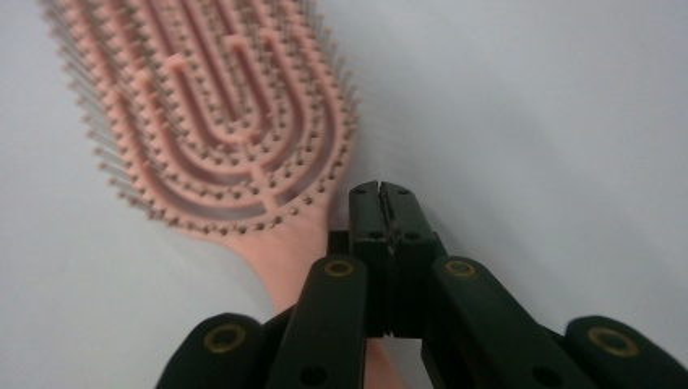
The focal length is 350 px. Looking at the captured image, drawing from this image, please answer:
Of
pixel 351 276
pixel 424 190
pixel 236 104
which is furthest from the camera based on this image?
pixel 424 190

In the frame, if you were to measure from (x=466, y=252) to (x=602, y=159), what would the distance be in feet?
0.212

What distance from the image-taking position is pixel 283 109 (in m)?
0.090

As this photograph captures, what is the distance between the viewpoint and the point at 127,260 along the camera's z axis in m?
0.105

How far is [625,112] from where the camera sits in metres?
0.133

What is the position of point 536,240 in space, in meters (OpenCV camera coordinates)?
(0.067, 0.016, 0.122)

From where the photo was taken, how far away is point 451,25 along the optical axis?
0.425ft

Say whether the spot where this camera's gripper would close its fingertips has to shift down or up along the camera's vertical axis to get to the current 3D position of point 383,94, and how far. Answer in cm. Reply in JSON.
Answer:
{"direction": "up", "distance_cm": 4.1}

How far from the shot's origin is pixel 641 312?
12.3cm

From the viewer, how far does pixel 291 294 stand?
85 mm

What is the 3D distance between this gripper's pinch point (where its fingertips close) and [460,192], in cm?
3.3

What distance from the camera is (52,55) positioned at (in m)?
0.108

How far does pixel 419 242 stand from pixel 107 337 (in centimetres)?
9.5

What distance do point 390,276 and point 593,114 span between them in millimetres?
112

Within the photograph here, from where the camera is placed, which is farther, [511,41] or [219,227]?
[511,41]

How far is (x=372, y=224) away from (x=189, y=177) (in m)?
0.046

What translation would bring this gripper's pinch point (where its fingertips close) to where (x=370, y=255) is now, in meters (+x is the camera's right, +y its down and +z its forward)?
(-0.003, 0.006, -0.038)

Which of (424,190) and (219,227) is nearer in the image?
(219,227)

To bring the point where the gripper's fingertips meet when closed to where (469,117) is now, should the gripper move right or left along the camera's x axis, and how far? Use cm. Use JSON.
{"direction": "right", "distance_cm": 3.6}

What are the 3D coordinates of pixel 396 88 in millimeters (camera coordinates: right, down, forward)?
(19, -37, 123)

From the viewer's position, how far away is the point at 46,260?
0.337ft

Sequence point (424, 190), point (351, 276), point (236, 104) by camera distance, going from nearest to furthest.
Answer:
point (351, 276) < point (236, 104) < point (424, 190)

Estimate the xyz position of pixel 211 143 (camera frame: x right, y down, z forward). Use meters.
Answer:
(-0.033, -0.013, 0.089)

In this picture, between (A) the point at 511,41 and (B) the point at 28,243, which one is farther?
(A) the point at 511,41

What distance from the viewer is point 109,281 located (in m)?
0.104

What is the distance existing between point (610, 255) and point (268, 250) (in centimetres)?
12.0

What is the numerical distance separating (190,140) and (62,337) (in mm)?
71
